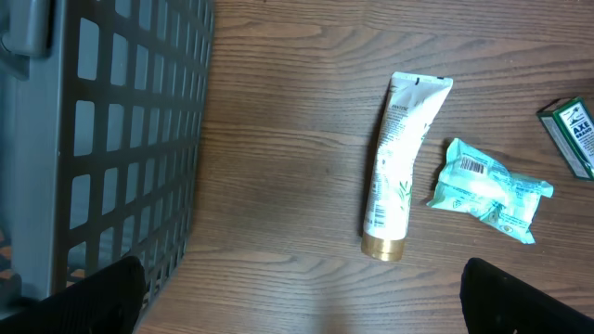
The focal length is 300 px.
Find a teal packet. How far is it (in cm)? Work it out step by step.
Location: (489, 193)
Edges: (481, 220), (503, 166)
Size in the image = √((503 - 481)² + (220 - 166)²) = 58 px
True size ≈ 6.5 cm
Distance = focal length × true size / size in the image = 300 × 6.5 / 58 = 33.6 cm
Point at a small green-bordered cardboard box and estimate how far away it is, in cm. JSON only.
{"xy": [566, 117], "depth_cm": 31.9}
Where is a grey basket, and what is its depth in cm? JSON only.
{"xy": [102, 106], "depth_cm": 15.0}
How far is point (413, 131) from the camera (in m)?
0.31
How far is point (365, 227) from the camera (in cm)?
34.5
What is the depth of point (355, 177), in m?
0.37
